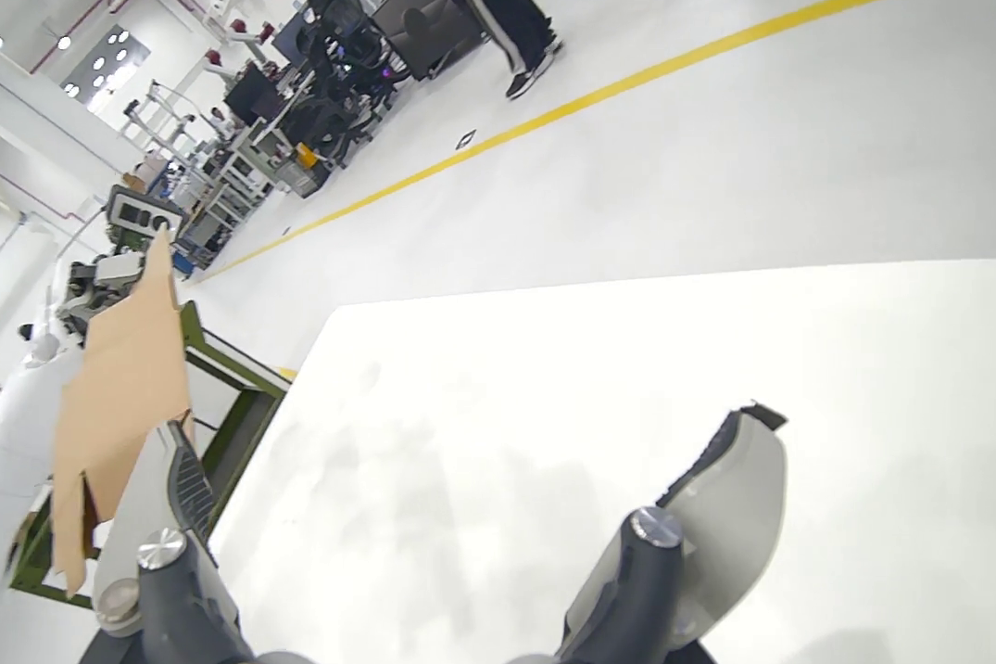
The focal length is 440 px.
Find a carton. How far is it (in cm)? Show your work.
Pixel: (120, 395)
Opposite edges: (58, 572), (173, 279)
Size in pixels = √((173 - 58)² + (572 - 279)²) = 315 px
True size ≈ 19.7 cm
Distance from the camera = focal length × true size / size in pixels = 440 × 19.7 / 315 = 27.5 cm
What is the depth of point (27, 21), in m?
3.57
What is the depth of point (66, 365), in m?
0.45
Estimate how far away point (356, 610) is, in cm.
41.8
